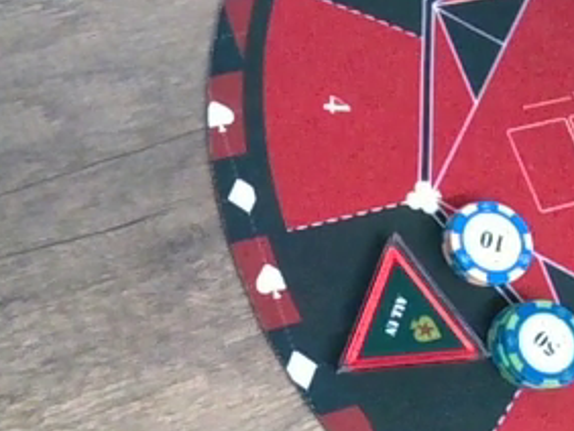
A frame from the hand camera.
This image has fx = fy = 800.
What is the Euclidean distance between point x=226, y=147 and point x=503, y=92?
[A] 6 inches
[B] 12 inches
A
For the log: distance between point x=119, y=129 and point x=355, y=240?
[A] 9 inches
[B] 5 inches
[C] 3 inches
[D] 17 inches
B
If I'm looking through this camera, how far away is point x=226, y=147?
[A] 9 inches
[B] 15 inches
B
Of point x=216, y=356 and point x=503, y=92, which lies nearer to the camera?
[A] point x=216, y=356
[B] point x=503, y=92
A
